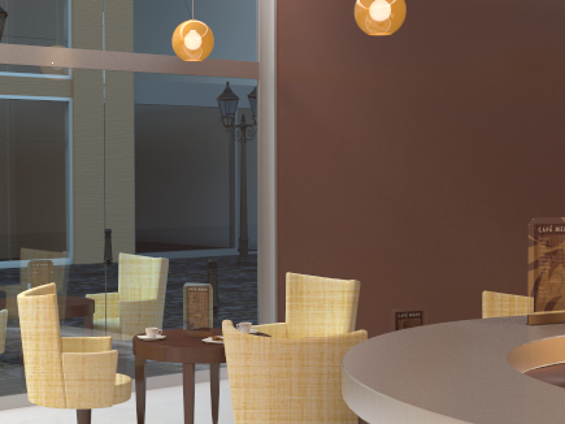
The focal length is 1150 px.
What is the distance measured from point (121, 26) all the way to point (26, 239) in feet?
5.98

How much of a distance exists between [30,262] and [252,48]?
2721 millimetres

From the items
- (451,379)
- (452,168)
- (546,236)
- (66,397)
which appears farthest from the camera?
(452,168)

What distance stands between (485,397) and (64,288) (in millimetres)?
5864

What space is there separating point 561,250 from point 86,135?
4.80 m

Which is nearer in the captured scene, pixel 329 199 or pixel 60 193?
pixel 60 193

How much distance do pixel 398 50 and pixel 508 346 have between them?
16.4ft

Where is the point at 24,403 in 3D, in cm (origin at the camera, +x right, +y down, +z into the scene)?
(-189, 140, 831)

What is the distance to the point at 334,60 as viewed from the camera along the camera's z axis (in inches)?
364

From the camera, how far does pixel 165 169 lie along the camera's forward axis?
29.9 feet

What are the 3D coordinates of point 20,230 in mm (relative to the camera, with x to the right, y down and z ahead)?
(-1910, 137, 8265)

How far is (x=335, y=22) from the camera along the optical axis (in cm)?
921

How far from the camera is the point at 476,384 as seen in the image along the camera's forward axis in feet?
10.7

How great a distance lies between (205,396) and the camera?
28.9ft

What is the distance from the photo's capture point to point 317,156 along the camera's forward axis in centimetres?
941

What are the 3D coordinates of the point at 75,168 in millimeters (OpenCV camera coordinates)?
(-1552, -328, 8565)

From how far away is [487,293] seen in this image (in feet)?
22.0

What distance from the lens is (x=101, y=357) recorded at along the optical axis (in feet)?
21.5

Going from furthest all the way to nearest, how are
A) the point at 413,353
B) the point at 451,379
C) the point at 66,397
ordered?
the point at 66,397 → the point at 413,353 → the point at 451,379

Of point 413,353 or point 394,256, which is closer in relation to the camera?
point 413,353

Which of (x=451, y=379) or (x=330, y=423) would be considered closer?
(x=451, y=379)

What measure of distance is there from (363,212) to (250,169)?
3.85 ft

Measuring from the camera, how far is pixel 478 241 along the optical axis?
814 centimetres
